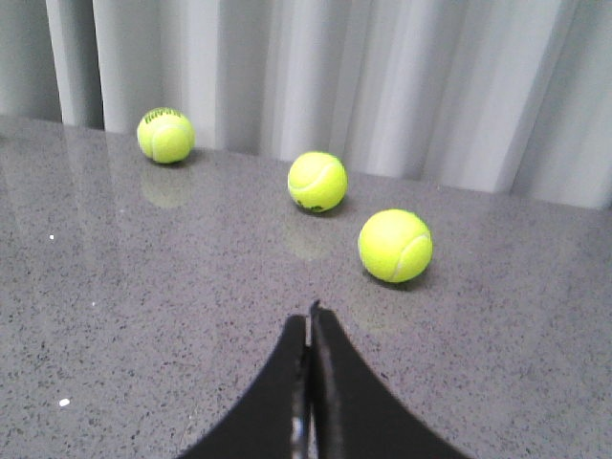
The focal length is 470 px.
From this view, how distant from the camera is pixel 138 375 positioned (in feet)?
1.041

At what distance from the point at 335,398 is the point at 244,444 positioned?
0.018 metres

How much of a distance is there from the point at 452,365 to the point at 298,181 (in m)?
0.249

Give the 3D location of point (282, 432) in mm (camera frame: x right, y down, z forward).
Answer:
(-3, 30, 67)

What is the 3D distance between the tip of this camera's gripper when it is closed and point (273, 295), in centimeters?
29.2

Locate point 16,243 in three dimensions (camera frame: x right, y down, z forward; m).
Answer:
(-0.258, 0.022, 0.429)

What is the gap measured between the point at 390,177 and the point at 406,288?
25.5cm

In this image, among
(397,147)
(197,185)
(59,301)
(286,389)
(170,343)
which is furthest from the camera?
(397,147)

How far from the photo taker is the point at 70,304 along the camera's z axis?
0.368 m

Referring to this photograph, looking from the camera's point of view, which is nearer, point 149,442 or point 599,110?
point 149,442

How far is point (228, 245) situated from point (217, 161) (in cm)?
20.6

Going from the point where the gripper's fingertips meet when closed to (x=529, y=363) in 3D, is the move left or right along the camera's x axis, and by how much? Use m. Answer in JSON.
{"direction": "right", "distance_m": 0.173}

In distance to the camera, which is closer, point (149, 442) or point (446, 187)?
point (149, 442)

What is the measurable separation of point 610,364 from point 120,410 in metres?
0.369

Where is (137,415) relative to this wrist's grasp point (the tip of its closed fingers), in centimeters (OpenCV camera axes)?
(-10.5, 8.9, 17.5)

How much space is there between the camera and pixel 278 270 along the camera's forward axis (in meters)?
0.437

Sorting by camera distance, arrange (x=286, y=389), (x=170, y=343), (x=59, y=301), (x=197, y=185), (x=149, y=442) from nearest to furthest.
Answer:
(x=286, y=389) < (x=149, y=442) < (x=170, y=343) < (x=59, y=301) < (x=197, y=185)

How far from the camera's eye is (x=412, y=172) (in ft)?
2.214

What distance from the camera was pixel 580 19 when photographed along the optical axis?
57.1 cm

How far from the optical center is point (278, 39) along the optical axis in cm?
60.9

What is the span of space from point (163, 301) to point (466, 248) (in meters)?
0.318

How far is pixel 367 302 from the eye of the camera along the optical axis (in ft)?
1.346

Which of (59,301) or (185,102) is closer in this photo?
(59,301)

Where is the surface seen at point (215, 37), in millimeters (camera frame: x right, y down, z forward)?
(-109, -225, 589)

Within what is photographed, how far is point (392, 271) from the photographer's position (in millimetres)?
414

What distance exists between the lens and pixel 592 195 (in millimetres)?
644

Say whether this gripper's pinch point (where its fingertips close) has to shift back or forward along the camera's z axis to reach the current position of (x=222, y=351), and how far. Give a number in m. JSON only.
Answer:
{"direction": "forward", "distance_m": 0.227}
